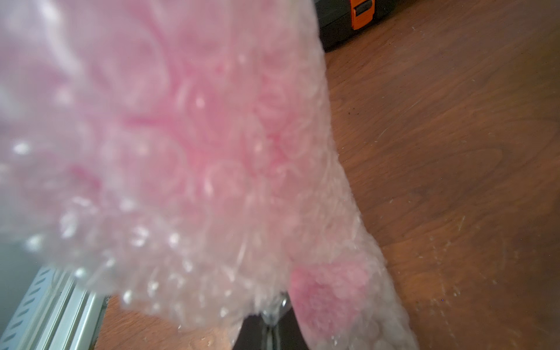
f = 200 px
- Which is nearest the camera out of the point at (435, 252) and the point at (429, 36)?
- The point at (435, 252) sits closer.
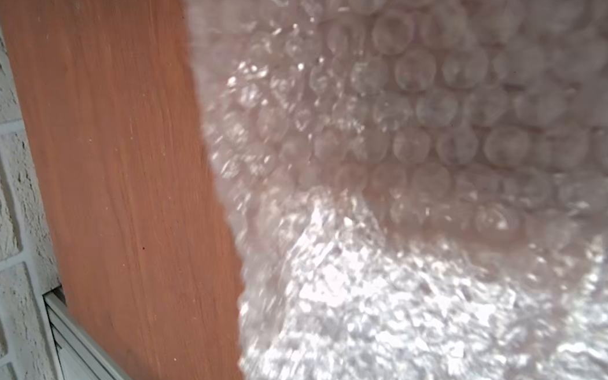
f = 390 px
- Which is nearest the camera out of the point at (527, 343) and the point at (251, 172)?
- The point at (527, 343) sits closer.
